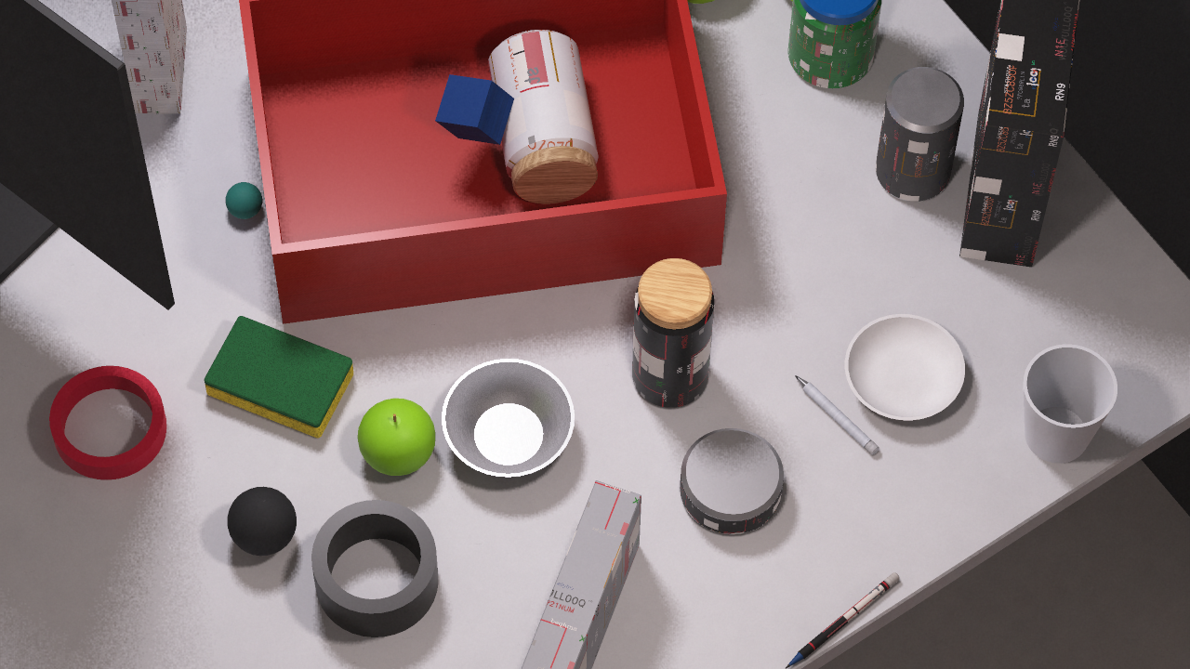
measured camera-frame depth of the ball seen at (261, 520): 2.8 m
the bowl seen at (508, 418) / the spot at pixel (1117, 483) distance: 0.9 m
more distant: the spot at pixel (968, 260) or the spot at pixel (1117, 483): the spot at pixel (1117, 483)
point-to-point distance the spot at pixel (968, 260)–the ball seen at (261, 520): 0.7 m
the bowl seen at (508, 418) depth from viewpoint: 2.9 m
